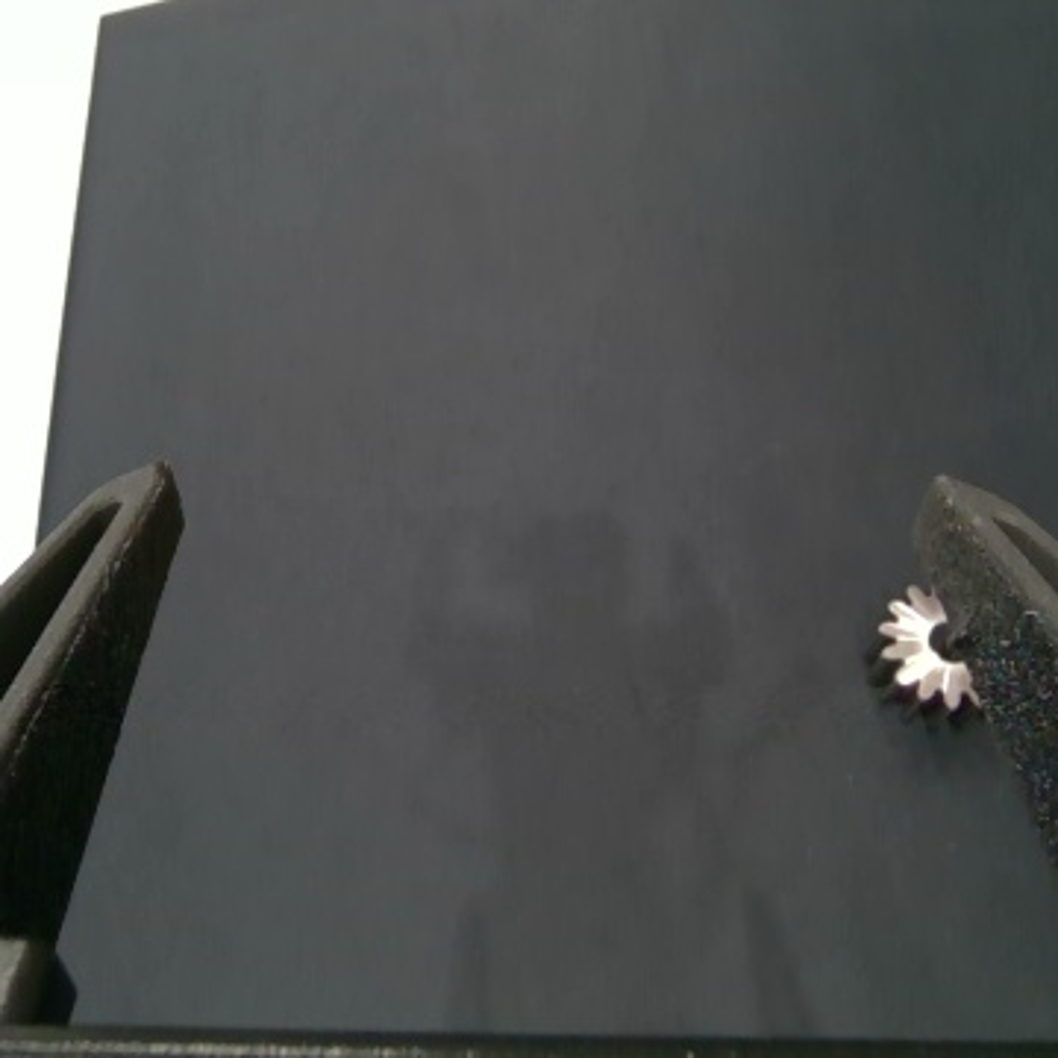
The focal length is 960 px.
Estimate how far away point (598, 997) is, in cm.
35.2
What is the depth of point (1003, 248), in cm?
46.0
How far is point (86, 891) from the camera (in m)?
0.401
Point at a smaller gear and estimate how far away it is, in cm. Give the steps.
Position in the image: (936, 677)
Opposite edges: (898, 599), (941, 703)
Size in pixels = √((941 - 898)² + (703 - 599)²) = 113 px
True size ≈ 4.1 cm
Depth = focal length × true size / size in pixels = 960 × 4.1 / 113 = 34.8 cm
